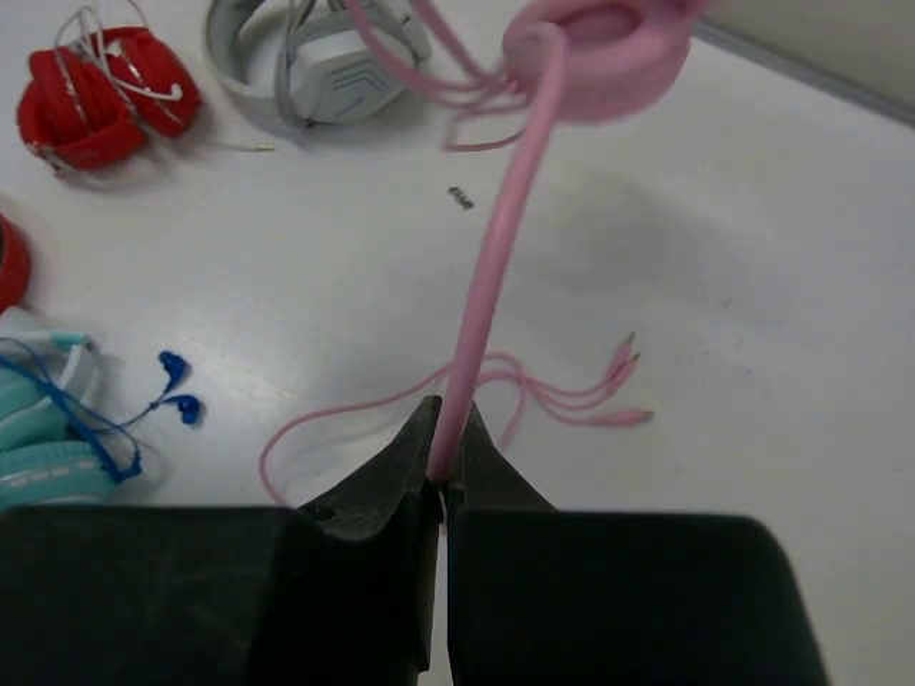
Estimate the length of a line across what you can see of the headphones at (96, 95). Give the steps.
Real size ≈ 14.1 cm
Opposite edges: (28, 148), (165, 44)
Size in the image = √((165 − 28)² + (148 − 44)²) = 172 px
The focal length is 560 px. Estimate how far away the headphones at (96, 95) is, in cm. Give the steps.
Depth = focal length × real size / size in the image = 560 × 14.1 / 172 = 45.9 cm
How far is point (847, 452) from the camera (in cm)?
47.4
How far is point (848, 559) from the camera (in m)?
0.444
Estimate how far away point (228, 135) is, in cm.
52.8
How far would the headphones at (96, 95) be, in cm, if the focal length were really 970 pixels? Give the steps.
Depth = focal length × real size / size in the image = 970 × 14.1 / 172 = 79.5 cm
